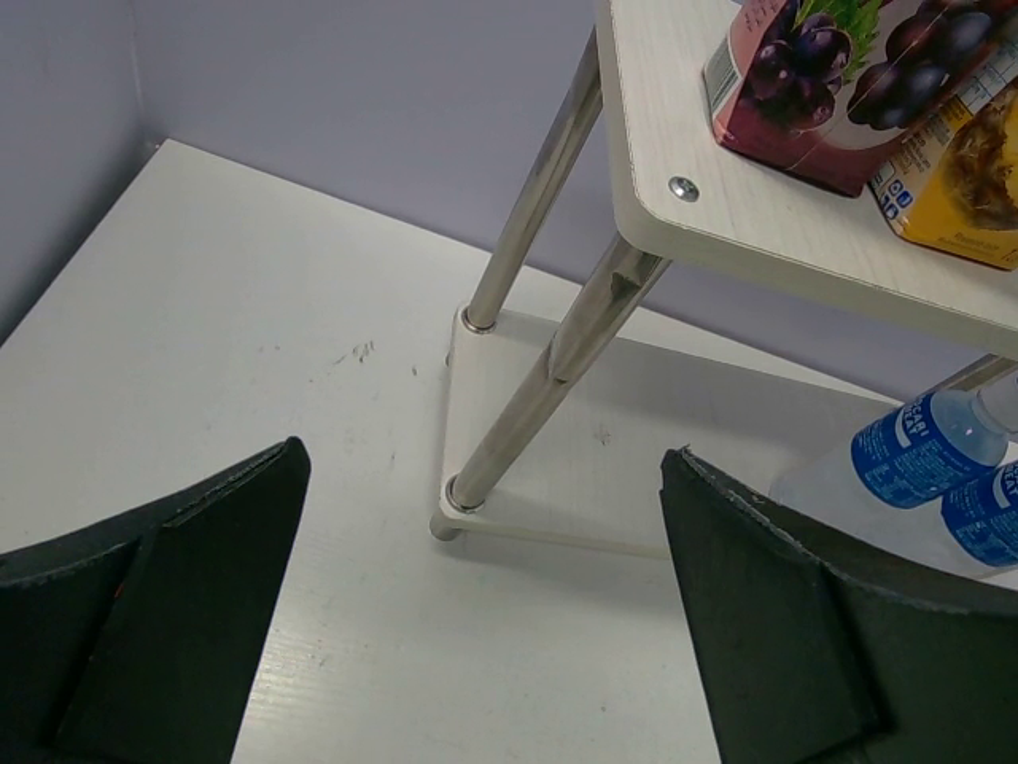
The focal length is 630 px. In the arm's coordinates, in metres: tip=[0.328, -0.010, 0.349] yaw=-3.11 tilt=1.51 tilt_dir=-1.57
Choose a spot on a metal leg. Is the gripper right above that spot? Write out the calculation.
Metal leg: at (581, 107)
Going straight down, the gripper lands at: (328, 690)
Gap right in the image: about 0.066 m
Gap up in the image: about 0.269 m
Image right, in the arm's axes = (cos(yaw), sin(yaw)) = (cos(-3.11), sin(-3.11)) = (-1.000, -0.032)
Image up, in the arm's axes = (-sin(yaw), cos(yaw)) = (0.032, -1.000)
Move = gap right * image right + gap up * image up = 0.066 * (-1.000, -0.032) + 0.269 * (0.032, -1.000) = (-0.057, -0.271) m
Goal = tip + move = (0.328, -0.010) + (-0.057, -0.271) = (0.271, -0.281) m
Distance to move = sqrt((-0.057)^2 + (-0.271)^2) = 0.277 m
Lined up (within 0.02 m)? 0.277 >= 0.02, so no
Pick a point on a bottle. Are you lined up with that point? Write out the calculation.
Bottle: at (942, 441)
Going straight down, the gripper lands at: (328, 690)
Gap right in the image: about 0.337 m
Gap up in the image: about 0.131 m
Image right, in the arm's axes = (cos(yaw), sin(yaw)) = (cos(-3.11), sin(-3.11)) = (-1.000, -0.032)
Image up, in the arm's axes = (-sin(yaw), cos(yaw)) = (0.032, -1.000)
Move = gap right * image right + gap up * image up = 0.337 * (-1.000, -0.032) + 0.131 * (0.032, -1.000) = (-0.333, -0.142) m
Goal = tip + move = (0.328, -0.010) + (-0.333, -0.142) = (-0.005, -0.152) m
Distance to move = sqrt((-0.333)^2 + (-0.142)^2) = 0.362 m
Lined up (within 0.02 m)? 0.362 >= 0.02, so no
